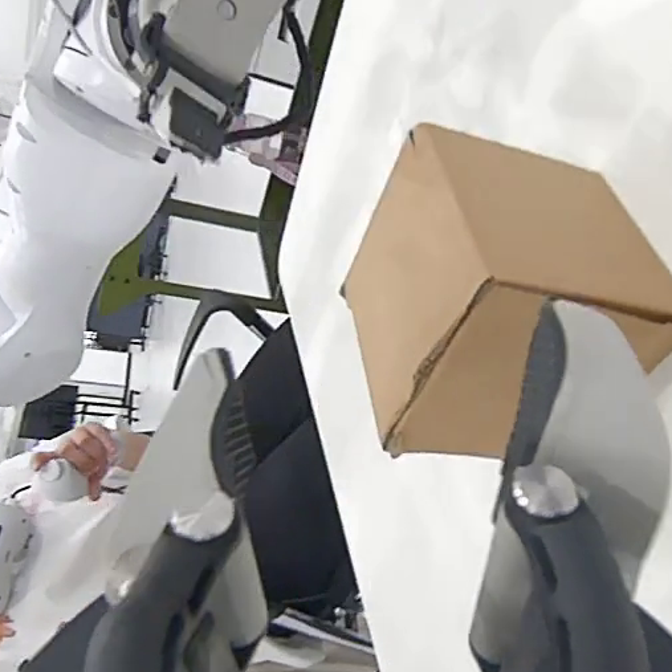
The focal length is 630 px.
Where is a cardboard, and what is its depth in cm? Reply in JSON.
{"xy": [476, 231], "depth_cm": 18.8}
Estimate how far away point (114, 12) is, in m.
0.318
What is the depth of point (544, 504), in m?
0.081
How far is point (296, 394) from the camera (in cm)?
79.9
